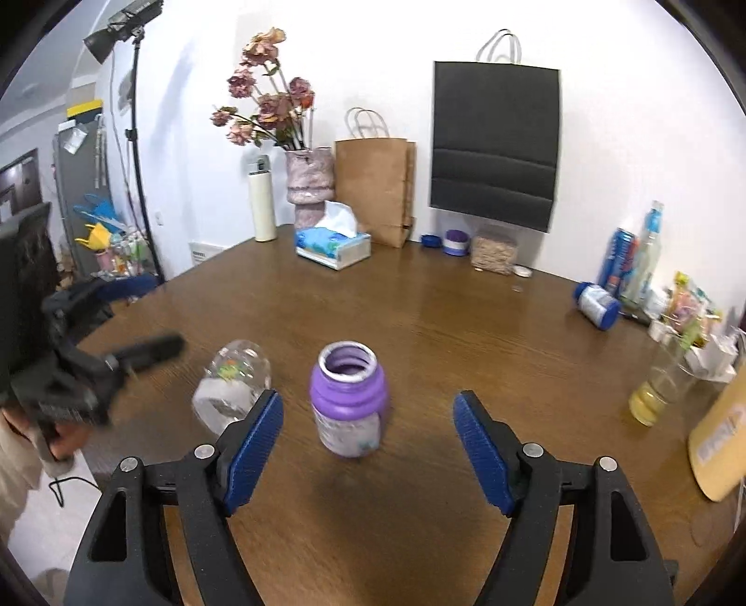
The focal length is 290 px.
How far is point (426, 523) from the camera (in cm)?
18.6
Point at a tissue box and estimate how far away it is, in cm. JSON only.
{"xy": [320, 244], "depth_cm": 56.1}
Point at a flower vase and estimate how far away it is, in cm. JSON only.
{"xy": [309, 167], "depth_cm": 63.5}
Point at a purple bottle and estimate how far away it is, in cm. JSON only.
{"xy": [348, 379], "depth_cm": 19.4}
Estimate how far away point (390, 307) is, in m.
0.456
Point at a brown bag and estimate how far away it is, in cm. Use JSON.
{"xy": [374, 171], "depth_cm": 62.2}
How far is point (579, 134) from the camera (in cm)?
39.3
